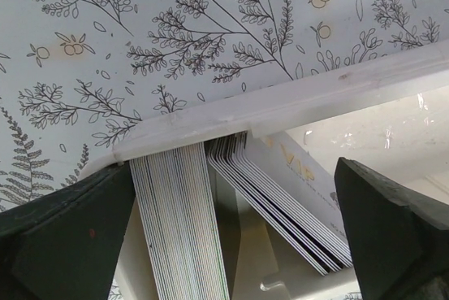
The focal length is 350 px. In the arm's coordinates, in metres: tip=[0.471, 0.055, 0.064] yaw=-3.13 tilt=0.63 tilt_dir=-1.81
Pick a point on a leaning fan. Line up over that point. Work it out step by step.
Leaning fan: at (283, 202)
Going straight down, the gripper lands at: (238, 168)
Gap right in the image: about 0.020 m
Gap up in the image: about -0.016 m
Image right, in the arm's axes = (cos(yaw), sin(yaw)) = (cos(-3.13), sin(-3.13)) = (-1.000, -0.012)
Image up, in the arm's axes = (-sin(yaw), cos(yaw)) = (0.012, -1.000)
Move = gap right * image right + gap up * image up = 0.020 * (-1.000, -0.012) + (-0.016) * (0.012, -1.000) = (-0.020, 0.016) m
Goal = tip + move = (0.471, 0.055) + (-0.020, 0.016) = (0.451, 0.071) m
Length of the move = sqrt((-0.020)^2 + 0.016^2) = 0.026 m
Lined up already (within 0.02 m)? 0.026 >= 0.02, so no
